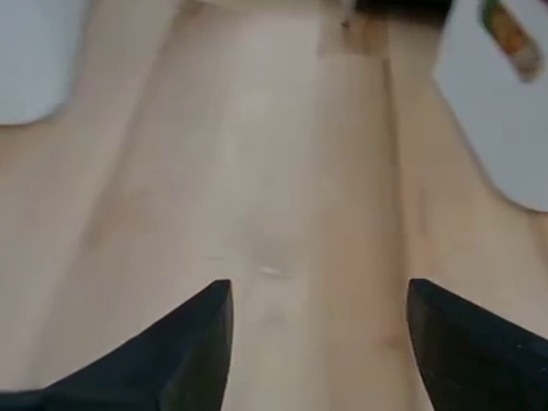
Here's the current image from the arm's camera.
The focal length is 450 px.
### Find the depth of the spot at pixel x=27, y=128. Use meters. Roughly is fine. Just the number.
0.22

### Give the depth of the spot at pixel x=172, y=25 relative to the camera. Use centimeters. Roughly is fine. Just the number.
28

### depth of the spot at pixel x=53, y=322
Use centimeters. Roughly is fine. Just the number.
16

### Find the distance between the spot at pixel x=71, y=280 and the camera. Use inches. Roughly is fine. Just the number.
7

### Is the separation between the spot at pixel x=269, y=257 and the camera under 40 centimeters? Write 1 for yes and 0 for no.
1

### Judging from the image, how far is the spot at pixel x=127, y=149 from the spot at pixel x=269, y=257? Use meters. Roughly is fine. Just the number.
0.09

